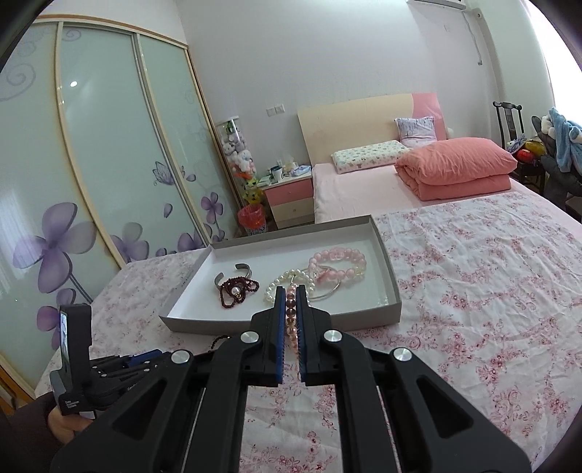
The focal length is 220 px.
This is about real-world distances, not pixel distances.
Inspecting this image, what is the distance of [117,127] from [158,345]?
52.67 inches

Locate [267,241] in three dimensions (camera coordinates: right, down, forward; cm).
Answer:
(-4.4, 0.9, 42.3)

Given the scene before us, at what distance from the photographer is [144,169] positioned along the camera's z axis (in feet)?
3.857

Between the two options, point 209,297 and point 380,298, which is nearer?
point 380,298

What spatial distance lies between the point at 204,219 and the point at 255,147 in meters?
0.949

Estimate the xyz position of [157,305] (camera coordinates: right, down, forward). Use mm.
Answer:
(-258, 135, 364)

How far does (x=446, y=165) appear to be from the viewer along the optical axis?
2.888ft

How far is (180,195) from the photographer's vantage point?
59.78 inches

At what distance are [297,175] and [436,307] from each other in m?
1.876

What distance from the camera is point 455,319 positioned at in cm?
18.2

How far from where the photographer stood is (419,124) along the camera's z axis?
65.70 inches

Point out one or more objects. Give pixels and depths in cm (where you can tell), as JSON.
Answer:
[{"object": "pink nightstand", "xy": [289, 196], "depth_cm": 201.8}, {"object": "pink pearl bracelet", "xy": [290, 317]}, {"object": "folded coral quilt", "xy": [455, 167], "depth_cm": 86.0}]

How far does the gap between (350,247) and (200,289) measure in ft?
0.891

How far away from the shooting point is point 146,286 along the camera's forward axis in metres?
0.440

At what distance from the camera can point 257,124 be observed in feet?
6.716

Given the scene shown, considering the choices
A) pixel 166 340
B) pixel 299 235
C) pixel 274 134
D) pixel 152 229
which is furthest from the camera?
pixel 274 134

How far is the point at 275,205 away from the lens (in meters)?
2.078

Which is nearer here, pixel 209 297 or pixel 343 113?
pixel 209 297
